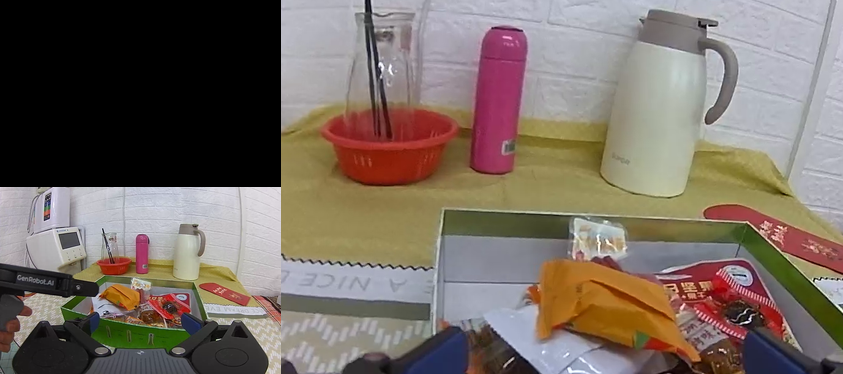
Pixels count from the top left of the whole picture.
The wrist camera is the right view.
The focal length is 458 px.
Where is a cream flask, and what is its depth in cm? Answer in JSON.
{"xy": [661, 109], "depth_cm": 59.4}
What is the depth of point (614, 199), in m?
0.607
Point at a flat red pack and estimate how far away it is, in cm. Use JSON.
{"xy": [722, 293], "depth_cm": 33.0}
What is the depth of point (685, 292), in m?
0.337
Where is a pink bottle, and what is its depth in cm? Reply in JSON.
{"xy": [498, 101], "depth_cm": 56.6}
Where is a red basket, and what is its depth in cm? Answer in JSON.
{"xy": [389, 145], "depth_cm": 45.6}
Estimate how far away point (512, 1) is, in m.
0.589
